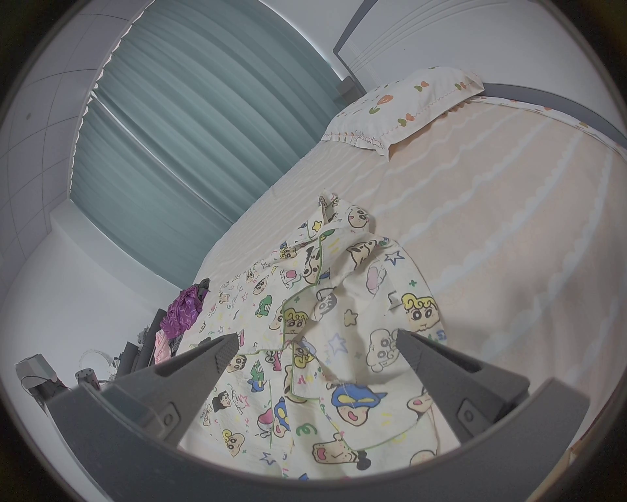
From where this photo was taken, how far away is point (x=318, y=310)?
around 20.1 cm
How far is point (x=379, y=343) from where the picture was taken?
around 14.8 cm
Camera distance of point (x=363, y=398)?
around 10.3 cm
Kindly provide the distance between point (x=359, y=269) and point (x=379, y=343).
around 8.9 cm
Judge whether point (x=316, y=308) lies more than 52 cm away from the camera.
nope
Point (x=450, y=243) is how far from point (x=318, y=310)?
around 17.3 cm
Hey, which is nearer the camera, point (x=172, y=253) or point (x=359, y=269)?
point (x=359, y=269)
